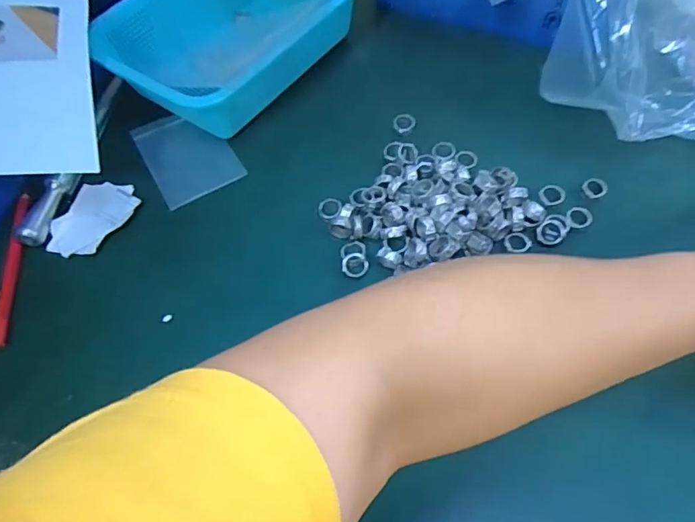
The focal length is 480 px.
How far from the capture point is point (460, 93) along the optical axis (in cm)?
52.7

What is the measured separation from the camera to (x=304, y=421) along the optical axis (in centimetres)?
14.3

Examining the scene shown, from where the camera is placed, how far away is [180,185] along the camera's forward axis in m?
0.48

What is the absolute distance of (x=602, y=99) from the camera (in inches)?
16.72

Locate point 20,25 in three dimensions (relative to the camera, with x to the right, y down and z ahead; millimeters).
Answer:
(-282, -204, 455)

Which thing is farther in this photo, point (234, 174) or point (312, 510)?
point (234, 174)

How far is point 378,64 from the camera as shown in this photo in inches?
21.82

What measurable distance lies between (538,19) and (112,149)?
46.8 centimetres

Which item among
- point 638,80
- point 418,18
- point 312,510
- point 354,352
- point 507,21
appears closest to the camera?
point 312,510

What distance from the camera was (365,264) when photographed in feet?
1.33

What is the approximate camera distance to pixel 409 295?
0.592ft

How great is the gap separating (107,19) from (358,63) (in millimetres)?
254

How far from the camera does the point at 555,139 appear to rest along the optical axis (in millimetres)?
483

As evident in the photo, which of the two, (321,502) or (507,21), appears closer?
(321,502)

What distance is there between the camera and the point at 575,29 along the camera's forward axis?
1.456 ft

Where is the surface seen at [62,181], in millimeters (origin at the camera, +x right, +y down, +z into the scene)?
(-260, -72, 471)

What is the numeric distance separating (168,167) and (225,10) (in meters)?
0.23

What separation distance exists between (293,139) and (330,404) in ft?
1.29

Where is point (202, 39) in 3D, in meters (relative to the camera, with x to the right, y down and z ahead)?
(-0.159, -0.247, 0.564)

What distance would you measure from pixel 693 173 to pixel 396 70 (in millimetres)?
322

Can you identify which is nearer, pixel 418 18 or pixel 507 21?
pixel 507 21

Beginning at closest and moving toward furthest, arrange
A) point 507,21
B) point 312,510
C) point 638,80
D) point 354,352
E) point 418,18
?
point 312,510
point 354,352
point 638,80
point 507,21
point 418,18

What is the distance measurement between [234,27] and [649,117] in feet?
1.51
